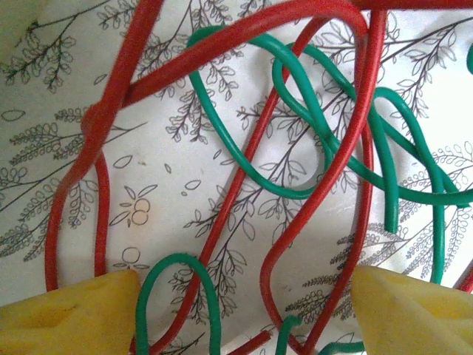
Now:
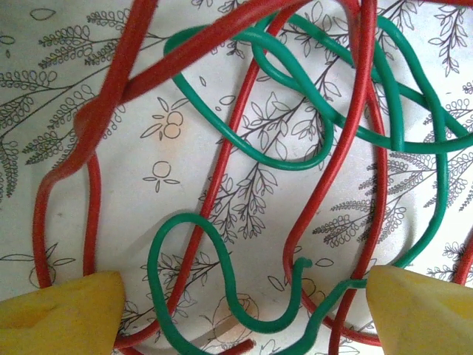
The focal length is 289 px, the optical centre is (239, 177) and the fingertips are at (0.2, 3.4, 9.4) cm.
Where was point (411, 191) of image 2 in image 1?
[384, 262]
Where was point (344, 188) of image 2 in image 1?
[316, 264]
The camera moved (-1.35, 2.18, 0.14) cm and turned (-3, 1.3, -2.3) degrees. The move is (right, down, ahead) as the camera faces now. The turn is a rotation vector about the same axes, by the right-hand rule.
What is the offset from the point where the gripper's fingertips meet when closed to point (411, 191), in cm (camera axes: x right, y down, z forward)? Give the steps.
Match in image 1: (384, 262)
Lens distortion: small
With the camera's turn undone = (384, 262) rotated by (3, -1.3, 2.3) degrees = (371, 250)
Shift in y = 250 - 191 = 59 px
Pixels from centre = 250 - 177 = 73 px
Depth = (focal length * move down - pixels from centre * move ahead) / shift = (289 * 2.18 - 73 * 0.14) / 59 = (630.02 - 10.22) / 59 = 619.8 / 59 = 10.5 cm
Right of the camera = (x - centre x) * depth / focal length = (411 - 239) * 10.5 / 289 = 6.2 cm
Down from the camera = (y - centre y) * depth / focal length = (191 - 177) * 10.5 / 289 = 0.5 cm
Offset = (right, down, depth) - fingertips = (6.2, 0.5, 10.5) - (0.2, 3.4, 9.4) = (6.0, -2.9, 1.1) cm
Between the fingers? no
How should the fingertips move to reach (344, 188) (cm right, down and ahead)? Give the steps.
Match in image 1: (316, 264)
Lens distortion: small
With the camera's turn undone = (316, 264) rotated by (3, -1.3, 2.3) degrees = (305, 250)
Shift in y = 250 - 188 = 62 px
Pixels from centre = 250 - 177 = 73 px
Depth = (focal length * move down - pixels from centre * move ahead) / shift = (289 * 2.18 - 73 * 0.14) / 62 = (630.02 - 10.22) / 62 = 619.8 / 62 = 10.0 cm
Right of the camera = (x - centre x) * depth / focal length = (344 - 239) * 10.0 / 289 = 3.6 cm
Down from the camera = (y - centre y) * depth / focal length = (188 - 177) * 10.0 / 289 = 0.4 cm
Offset = (right, down, depth) - fingertips = (3.6, 0.4, 10.0) - (0.2, 3.4, 9.4) = (3.4, -3.0, 0.6) cm
Between the fingers? no
